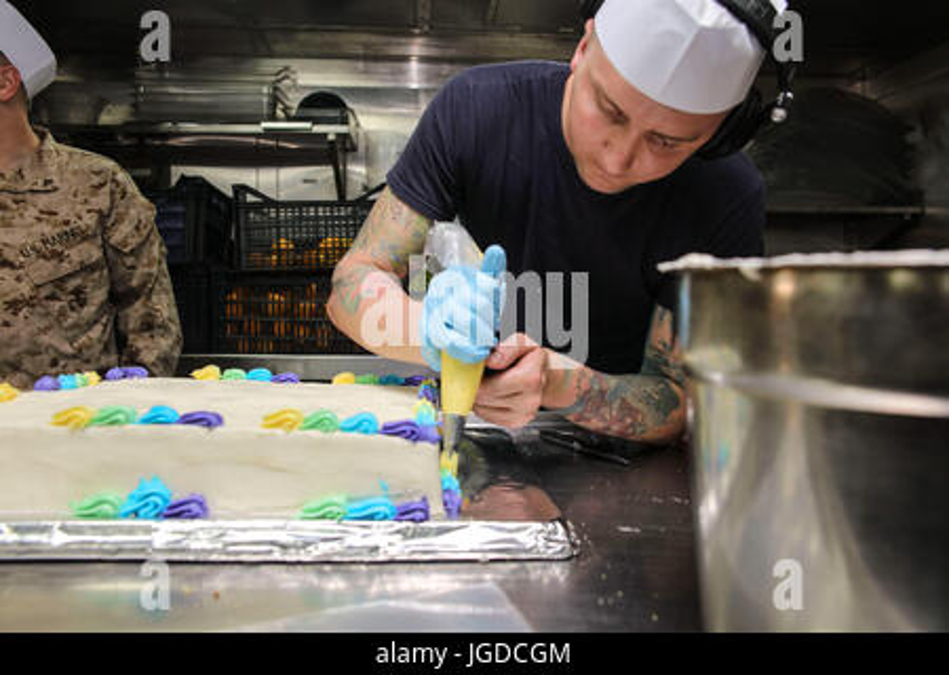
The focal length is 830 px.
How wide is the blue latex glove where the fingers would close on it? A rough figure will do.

4 inches

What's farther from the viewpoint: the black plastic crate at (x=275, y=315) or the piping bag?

The black plastic crate

